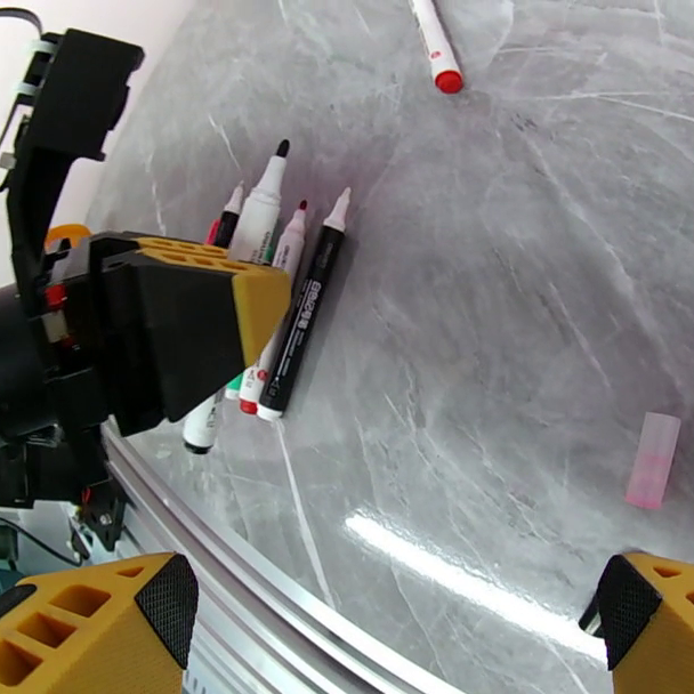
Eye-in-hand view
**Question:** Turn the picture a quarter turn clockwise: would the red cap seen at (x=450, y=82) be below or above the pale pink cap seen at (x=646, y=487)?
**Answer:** above

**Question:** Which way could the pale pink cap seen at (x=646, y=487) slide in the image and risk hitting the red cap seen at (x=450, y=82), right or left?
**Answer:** left

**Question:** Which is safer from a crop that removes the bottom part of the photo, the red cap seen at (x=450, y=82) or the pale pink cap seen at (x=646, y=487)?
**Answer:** the red cap

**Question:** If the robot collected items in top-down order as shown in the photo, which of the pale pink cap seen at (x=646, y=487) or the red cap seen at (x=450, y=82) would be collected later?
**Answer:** the pale pink cap

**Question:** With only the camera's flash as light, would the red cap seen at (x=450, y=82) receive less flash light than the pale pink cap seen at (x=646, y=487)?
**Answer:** yes

